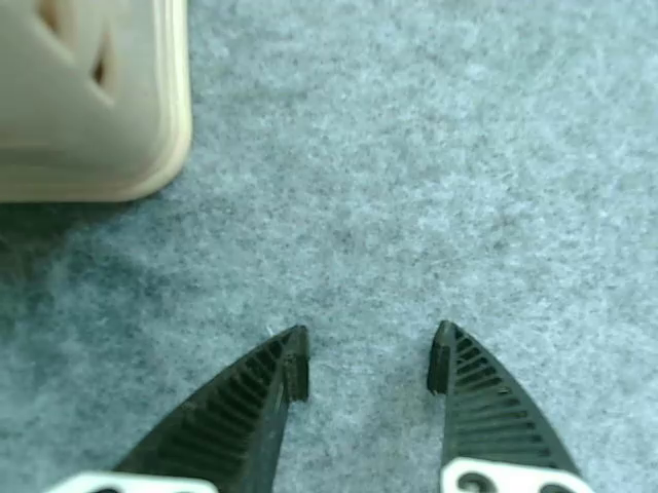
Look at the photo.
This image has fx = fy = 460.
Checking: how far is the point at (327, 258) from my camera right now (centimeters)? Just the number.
14.0

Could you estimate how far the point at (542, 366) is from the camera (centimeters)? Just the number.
14.1

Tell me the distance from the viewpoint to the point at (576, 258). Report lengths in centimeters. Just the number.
14.3

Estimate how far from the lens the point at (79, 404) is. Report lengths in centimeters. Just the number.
13.5

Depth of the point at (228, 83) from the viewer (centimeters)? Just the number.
14.2

